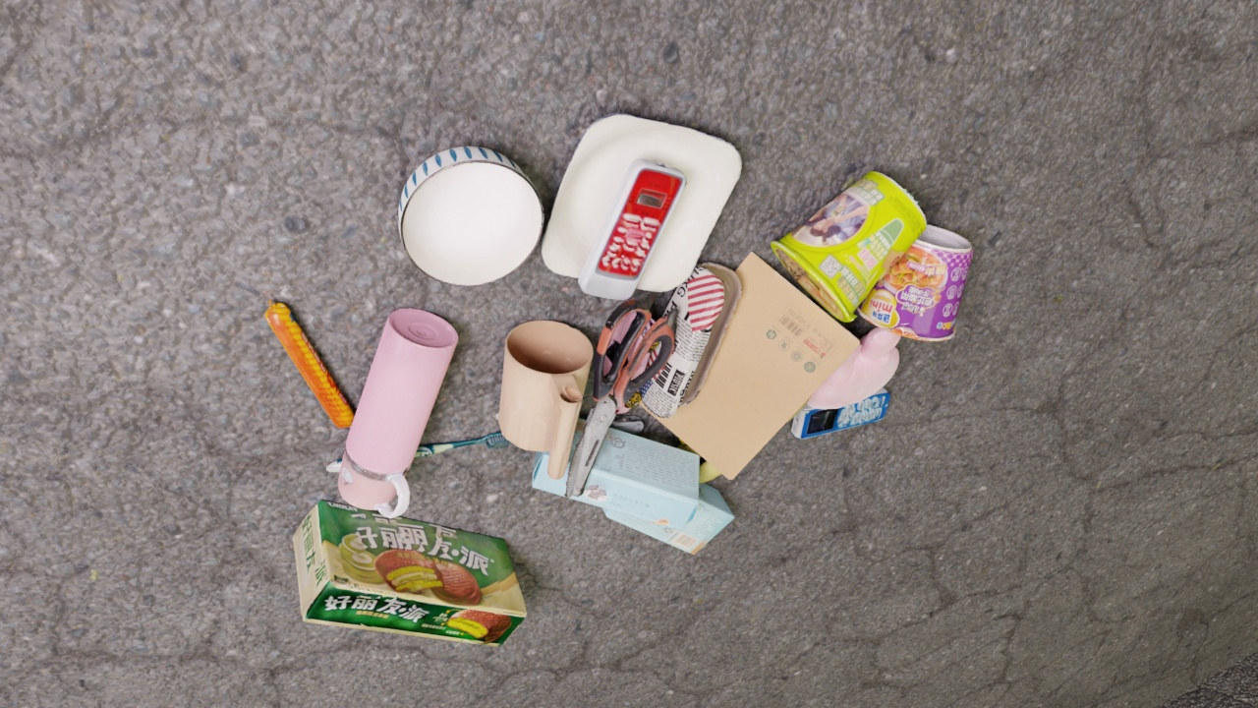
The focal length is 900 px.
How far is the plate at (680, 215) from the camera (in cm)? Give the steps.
Opposite edges: (676, 125), (592, 296)
Actual size ≈ 17.2 cm
Size in pixels = sqrt((676 - 592)^2 + (296 - 125)^2) = 191 px
Depth = focal length * actual size / size in pixels = 900 * 17.2 / 191 = 81.0 cm
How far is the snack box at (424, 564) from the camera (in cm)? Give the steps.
Opposite edges: (294, 558), (520, 588)
Actual size ≈ 24.5 cm
Size in pixels = sqrt((520 - 294)^2 + (588 - 558)^2) = 228 px
Depth = focal length * actual size / size in pixels = 900 * 24.5 / 228 = 96.7 cm
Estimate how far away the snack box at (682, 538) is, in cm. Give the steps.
Opposite edges: (609, 519), (719, 491)
Actual size ≈ 13.6 cm
Size in pixels = sqrt((719 - 609)^2 + (519 - 491)^2) = 114 px
Depth = focal length * actual size / size in pixels = 900 * 13.6 / 114 = 107.4 cm
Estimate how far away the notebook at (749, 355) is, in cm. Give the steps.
Opposite edges: (803, 293), (679, 439)
Actual size ≈ 20.3 cm
Size in pixels = sqrt((803 - 679)^2 + (439 - 293)^2) = 192 px
Depth = focal length * actual size / size in pixels = 900 * 20.3 / 192 = 95.2 cm
